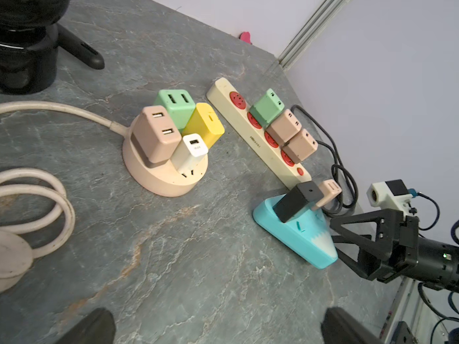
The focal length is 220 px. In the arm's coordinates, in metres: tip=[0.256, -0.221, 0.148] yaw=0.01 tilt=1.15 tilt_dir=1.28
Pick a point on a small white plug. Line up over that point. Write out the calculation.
Small white plug: at (192, 150)
Where the gripper would land: (127, 336)
Gap right in the image ≈ 0.016 m
Gap up in the image ≈ 0.153 m
Image right, in the arm's axes = (cos(yaw), sin(yaw)) = (cos(0.01), sin(0.01)) = (1.000, 0.010)
Image up, in the arm's axes = (-sin(yaw), cos(yaw)) = (-0.010, 1.000)
Move = gap right × image right + gap up × image up = 0.016 × (1.000, 0.010) + 0.153 × (-0.010, 1.000) = (0.014, 0.153) m
New position = tip + move = (0.256, -0.221) + (0.014, 0.153) = (0.270, -0.068) m
Length of the move = √(0.014² + 0.153²) = 0.154 m
Lined up before the move (within 0.02 m)? 0.154 ≥ 0.02, so no
